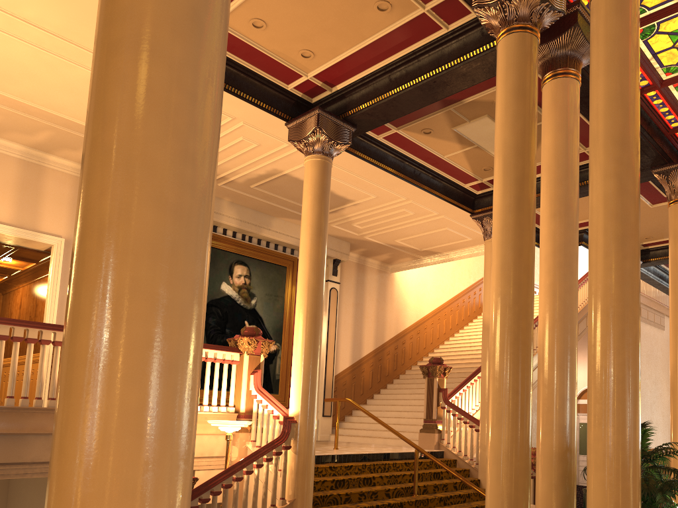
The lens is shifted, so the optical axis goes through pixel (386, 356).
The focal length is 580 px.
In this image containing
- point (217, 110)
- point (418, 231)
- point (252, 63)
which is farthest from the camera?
point (418, 231)

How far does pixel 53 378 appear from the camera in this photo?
6160mm

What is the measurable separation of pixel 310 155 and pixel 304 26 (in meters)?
1.54

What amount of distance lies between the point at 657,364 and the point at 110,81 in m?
22.2

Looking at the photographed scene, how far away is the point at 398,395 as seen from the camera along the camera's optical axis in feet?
48.3

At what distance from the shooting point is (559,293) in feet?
17.0

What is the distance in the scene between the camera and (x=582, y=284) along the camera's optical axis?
16.2 m

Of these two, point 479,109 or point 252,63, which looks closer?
point 252,63

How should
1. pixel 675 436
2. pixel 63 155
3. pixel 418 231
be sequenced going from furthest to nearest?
1. pixel 418 231
2. pixel 63 155
3. pixel 675 436

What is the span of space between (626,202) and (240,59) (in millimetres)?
4932

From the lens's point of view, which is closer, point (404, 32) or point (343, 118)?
point (404, 32)

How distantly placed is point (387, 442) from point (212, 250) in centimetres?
545

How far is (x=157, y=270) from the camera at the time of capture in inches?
57.2

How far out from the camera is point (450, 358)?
16237mm

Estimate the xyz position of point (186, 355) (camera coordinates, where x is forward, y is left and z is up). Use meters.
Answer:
(1.51, 0.52, 0.00)

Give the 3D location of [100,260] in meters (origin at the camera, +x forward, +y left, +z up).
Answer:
(1.43, 0.71, 0.24)

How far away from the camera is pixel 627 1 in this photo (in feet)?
13.8

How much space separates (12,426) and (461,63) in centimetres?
598

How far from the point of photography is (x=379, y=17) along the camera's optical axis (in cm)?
594

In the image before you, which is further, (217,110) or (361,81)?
(361,81)

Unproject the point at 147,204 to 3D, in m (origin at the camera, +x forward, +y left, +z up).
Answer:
(1.45, 0.60, 0.38)

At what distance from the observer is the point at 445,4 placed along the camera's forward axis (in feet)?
18.8

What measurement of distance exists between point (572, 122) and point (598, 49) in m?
1.11
